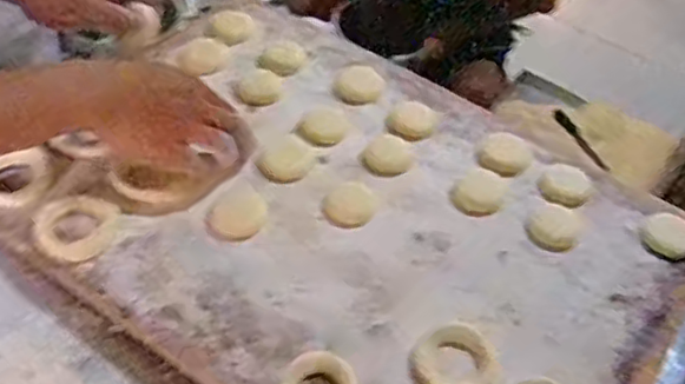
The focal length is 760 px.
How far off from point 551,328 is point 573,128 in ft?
5.29

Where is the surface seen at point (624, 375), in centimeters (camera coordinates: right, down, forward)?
(23.3, 15.2, 63.8)

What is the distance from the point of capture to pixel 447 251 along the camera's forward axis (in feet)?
2.27

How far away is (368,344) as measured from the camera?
0.62 m

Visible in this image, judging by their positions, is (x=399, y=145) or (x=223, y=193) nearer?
(x=223, y=193)

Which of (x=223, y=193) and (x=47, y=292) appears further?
(x=223, y=193)

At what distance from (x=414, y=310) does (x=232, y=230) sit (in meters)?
0.17

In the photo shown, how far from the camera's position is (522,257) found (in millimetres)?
701

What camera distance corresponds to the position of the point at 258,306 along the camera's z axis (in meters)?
0.63

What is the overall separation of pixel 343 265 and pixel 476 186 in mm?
161

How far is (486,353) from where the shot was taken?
618mm

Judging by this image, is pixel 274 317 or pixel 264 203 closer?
pixel 274 317

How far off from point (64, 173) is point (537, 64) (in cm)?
172.6

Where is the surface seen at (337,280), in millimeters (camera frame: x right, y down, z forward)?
(-4, 77, 658)

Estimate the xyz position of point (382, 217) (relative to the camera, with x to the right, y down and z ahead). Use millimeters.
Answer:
(37, 24, 710)

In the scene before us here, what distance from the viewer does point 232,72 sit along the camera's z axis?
0.81 m

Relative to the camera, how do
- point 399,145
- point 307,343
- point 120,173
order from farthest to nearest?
1. point 399,145
2. point 120,173
3. point 307,343

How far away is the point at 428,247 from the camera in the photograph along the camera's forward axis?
0.69 meters

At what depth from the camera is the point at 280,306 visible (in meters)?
0.63

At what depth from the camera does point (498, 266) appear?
27.19 inches

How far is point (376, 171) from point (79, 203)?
0.911 ft

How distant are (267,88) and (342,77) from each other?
84 mm

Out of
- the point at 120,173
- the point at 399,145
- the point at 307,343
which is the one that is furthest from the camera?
the point at 399,145
